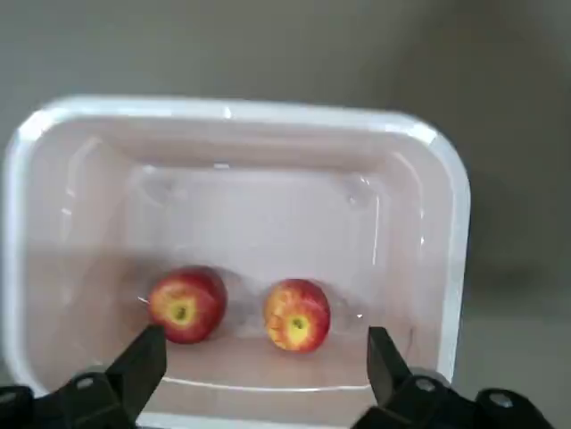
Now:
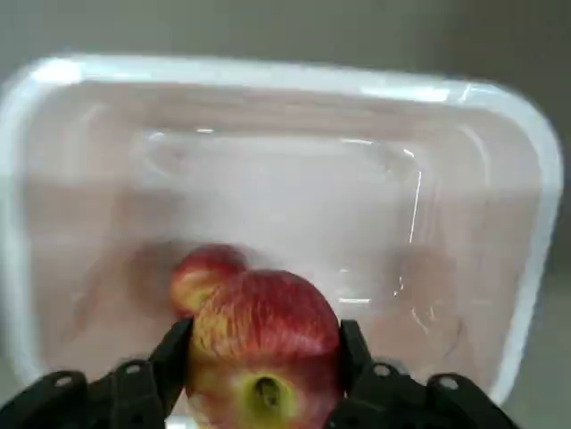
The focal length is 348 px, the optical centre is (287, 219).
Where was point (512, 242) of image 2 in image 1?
[438, 248]
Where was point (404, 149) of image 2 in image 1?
[361, 178]
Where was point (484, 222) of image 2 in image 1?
[421, 236]
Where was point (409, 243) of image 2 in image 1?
[373, 265]
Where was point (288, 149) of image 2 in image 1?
[261, 180]
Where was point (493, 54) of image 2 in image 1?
[436, 98]
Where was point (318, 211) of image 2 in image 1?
[288, 235]
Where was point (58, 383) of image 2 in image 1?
on the gripper
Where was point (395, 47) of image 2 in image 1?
[351, 94]
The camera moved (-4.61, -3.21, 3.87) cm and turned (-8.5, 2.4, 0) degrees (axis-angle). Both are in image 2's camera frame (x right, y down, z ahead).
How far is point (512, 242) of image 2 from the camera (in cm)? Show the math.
In image 1: (438, 248)
Lens distortion: small
Without the rotation = (438, 248) rotated by (8.5, -2.4, 0) degrees = (421, 196)
Parallax in x = 421 - 512 = -91 px
Pixels from centre = 421 - 287 = 134 px
Depth = (focal length · move right - pixels from centre · move ahead) / parallax = (348 · (-4.61) - 134 · 3.87) / (-91) = (-1604.28 - 518.58) / (-91) = -2122.86 / (-91) = 23.3 cm
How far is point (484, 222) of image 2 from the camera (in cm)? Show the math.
In image 1: (421, 236)
Lens distortion: small
Without the rotation = (421, 236) rotated by (8.5, -2.4, 0) degrees = (405, 184)
Parallax in x = 405 - 484 = -79 px
Pixels from centre = 405 - 287 = 118 px
Depth = (focal length · move right - pixels from centre · move ahead) / parallax = (348 · (-4.61) - 118 · 3.87) / (-79) = (-1604.28 - 456.66) / (-79) = -2060.94 / (-79) = 26.1 cm
